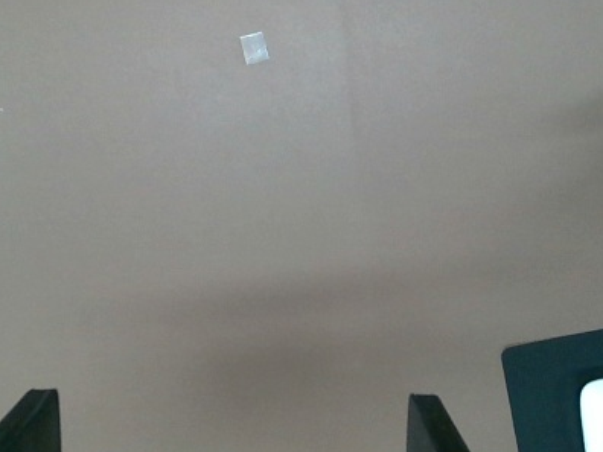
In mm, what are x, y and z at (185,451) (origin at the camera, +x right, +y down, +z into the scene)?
(-128, 246, 658)

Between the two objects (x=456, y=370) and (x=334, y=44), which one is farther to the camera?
(x=456, y=370)

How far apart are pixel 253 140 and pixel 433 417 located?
497 mm

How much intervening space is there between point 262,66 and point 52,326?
1.187ft

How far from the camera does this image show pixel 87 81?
1.980 feet

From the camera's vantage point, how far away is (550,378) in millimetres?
636

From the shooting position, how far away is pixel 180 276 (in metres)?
0.631

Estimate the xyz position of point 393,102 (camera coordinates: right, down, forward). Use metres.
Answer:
(0.094, -0.127, 0.604)

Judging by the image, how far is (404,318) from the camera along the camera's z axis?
635 millimetres

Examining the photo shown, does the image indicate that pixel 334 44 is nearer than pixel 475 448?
Yes

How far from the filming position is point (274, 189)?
24.31 inches

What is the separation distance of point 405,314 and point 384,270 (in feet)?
0.171

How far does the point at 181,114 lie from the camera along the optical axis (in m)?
0.608

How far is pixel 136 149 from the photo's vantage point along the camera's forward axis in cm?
61.3

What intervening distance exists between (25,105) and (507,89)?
0.505 meters

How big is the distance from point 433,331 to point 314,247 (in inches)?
6.02

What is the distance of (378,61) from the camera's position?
59.9cm

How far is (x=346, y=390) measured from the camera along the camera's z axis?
0.646m

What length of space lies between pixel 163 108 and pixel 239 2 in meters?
0.136

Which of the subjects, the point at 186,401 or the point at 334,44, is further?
the point at 186,401

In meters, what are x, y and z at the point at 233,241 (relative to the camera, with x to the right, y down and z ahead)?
(-0.072, 0.015, 0.625)
